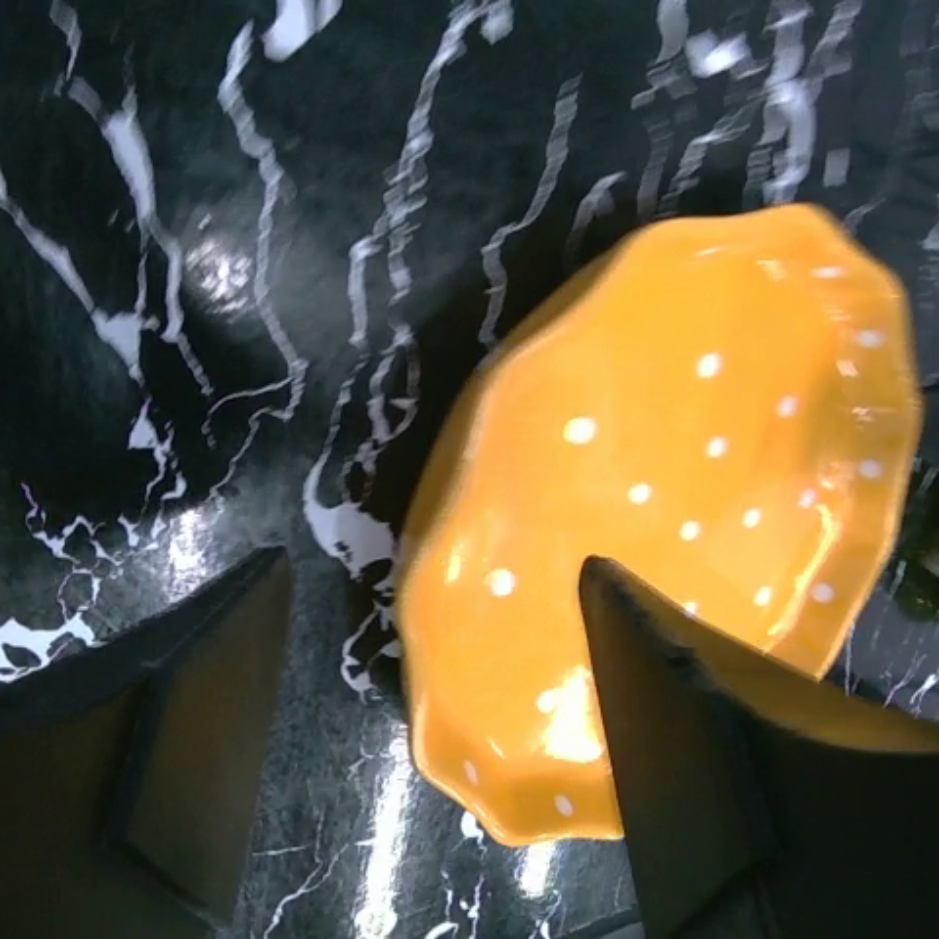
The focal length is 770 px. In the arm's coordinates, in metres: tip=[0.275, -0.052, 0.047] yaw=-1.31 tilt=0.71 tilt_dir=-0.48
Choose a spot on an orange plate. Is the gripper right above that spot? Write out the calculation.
Orange plate: at (699, 419)
Spot straight below the gripper: (351, 502)
Gap right in the picture ≈ 0.104 m
Gap up in the picture ≈ 0.010 m
Picture right, in the arm's axes = (cos(yaw), sin(yaw)) = (cos(-1.31), sin(-1.31)) = (0.258, -0.966)
Picture up, in the arm's axes = (-sin(yaw), cos(yaw)) = (0.966, 0.258)
Move = gap right * picture right + gap up * picture up = 0.104 * (0.258, -0.966) + 0.010 * (0.966, 0.258) = (0.036, -0.098) m
New position = tip + move = (0.275, -0.052) + (0.036, -0.098) = (0.311, -0.150) m
Distance to move = sqrt(0.036^2 + (-0.098)^2) = 0.104 m
Lined up (within 0.02 m)? 0.104 >= 0.02, so no
